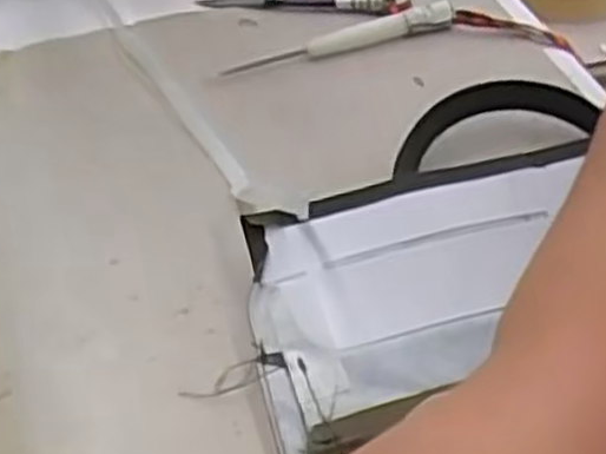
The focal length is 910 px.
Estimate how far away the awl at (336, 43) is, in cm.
45.2
